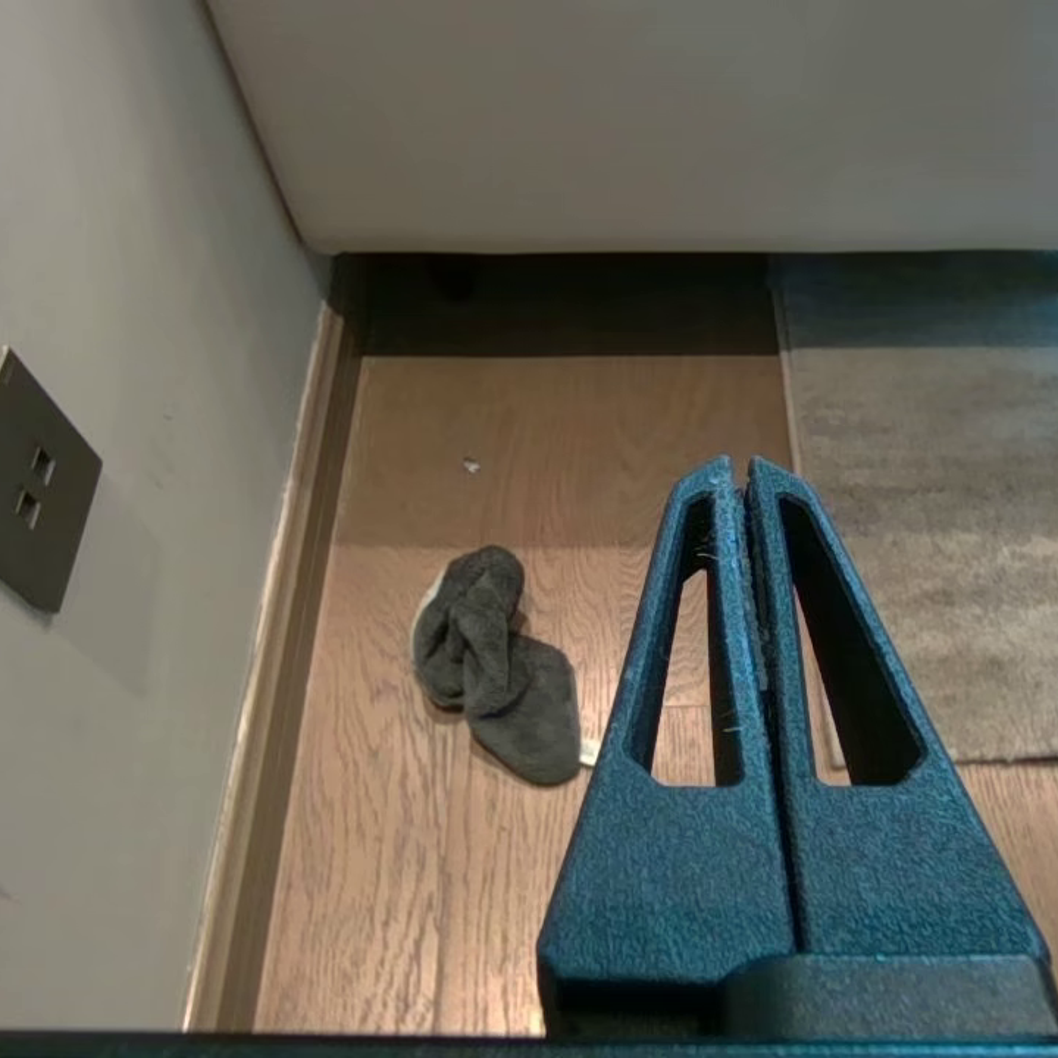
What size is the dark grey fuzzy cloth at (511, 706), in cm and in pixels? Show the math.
Physical size ≈ 17.6 cm
Edge pixels: (445, 570), (548, 783)
Apparent size = √((548 − 445)² + (783 − 570)²) = 237 px
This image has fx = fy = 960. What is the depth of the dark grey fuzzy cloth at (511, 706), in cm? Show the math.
Distance from the camera = focal length × physical size / apparent size = 960 × 17.6 / 237 = 71.3 cm
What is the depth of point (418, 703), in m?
0.744
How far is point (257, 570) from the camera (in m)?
0.693
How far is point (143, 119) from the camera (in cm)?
52.0
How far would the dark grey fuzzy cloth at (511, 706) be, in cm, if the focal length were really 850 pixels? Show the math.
Distance from the camera = focal length × physical size / apparent size = 850 × 17.6 / 237 = 63.1 cm
